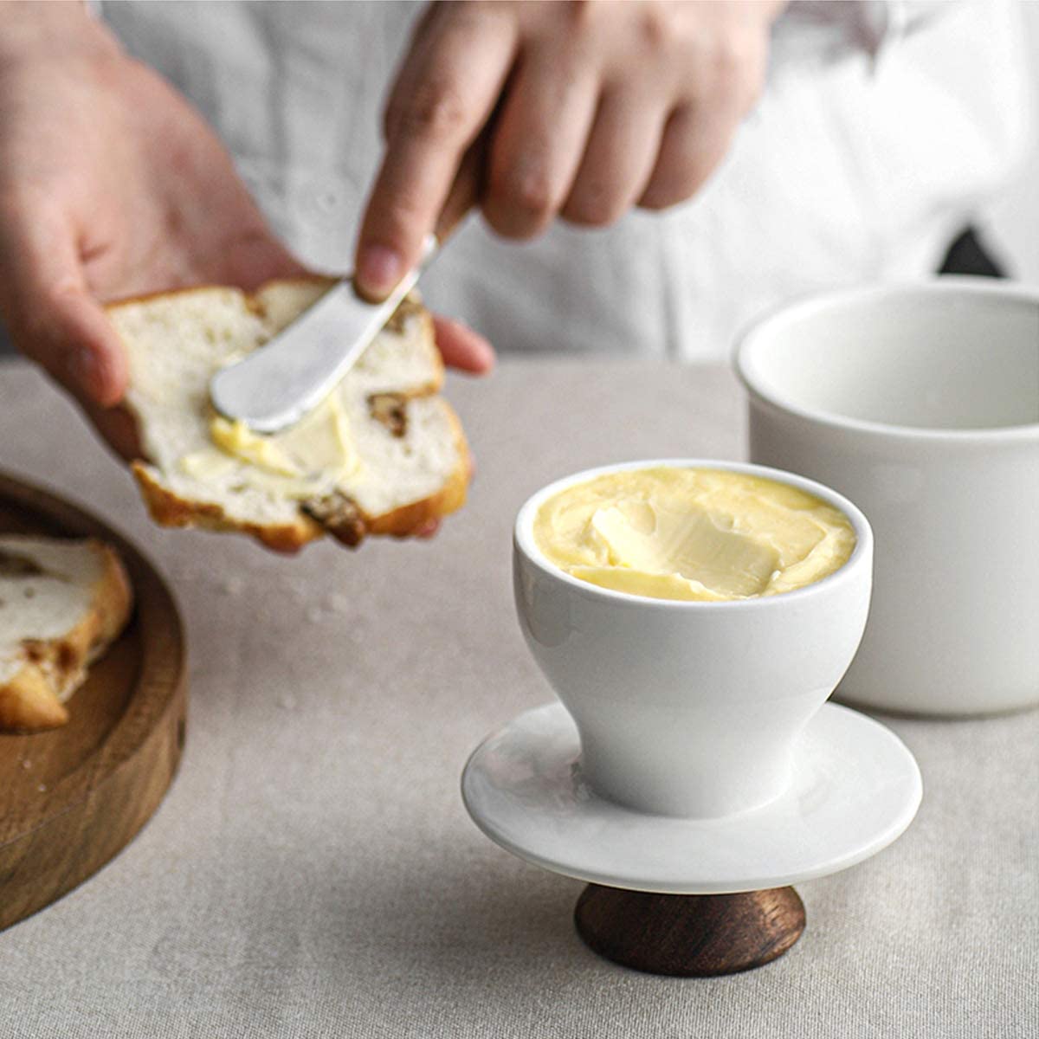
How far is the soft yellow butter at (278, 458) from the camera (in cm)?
89.2
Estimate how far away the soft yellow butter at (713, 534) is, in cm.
73.7
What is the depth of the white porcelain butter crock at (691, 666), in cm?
71.7
